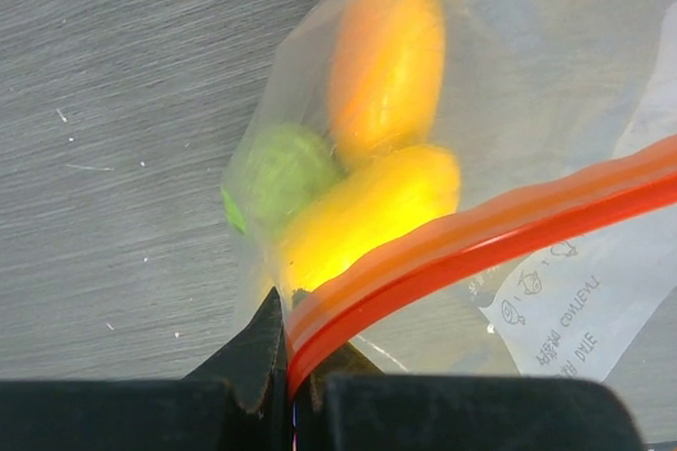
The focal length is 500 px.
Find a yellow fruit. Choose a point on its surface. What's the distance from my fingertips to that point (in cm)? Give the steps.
Where the fingertips would meet: at (290, 297), depth: about 14.9 cm
Yellow fruit: at (390, 51), depth: about 29.9 cm
Ahead = object depth - fingertip depth = 29.9 - 14.9 = 15.0 cm
Right of the fingertips: about 5.7 cm
Down from the fingertips: about -12.9 cm
Distance = sqrt(ahead^2 + right^2 + down^2) = sqrt(15.0^2 + 5.7^2 + (-12.9)^2) = 20.6 cm
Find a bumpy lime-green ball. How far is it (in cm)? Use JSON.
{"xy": [288, 168], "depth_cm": 31.7}
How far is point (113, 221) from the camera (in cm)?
37.5
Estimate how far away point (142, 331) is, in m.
0.401
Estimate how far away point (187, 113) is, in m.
0.342
